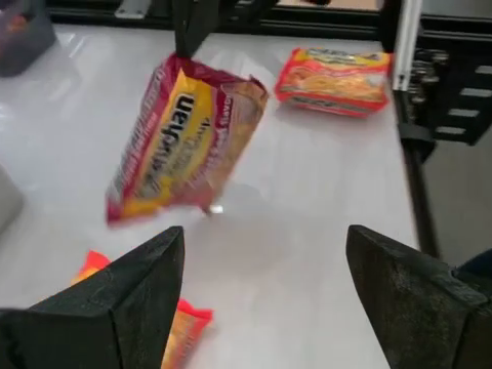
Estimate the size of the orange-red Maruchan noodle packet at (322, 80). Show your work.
Real size: about 12.8 cm
Opposite edges: (280, 76), (385, 86)
Size in the image = sqrt((385 - 280)^2 + (86 - 76)^2) = 105 px
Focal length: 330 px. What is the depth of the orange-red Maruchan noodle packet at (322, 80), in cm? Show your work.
Distance from the camera = focal length * real size / size in the image = 330 * 12.8 / 105 = 40.2 cm
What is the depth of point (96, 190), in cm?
36.5
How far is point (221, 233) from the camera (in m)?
0.328
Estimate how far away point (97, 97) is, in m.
0.460
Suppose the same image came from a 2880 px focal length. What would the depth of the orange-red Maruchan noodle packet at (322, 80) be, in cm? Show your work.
Distance from the camera = focal length * real size / size in the image = 2880 * 12.8 / 105 = 351.1 cm
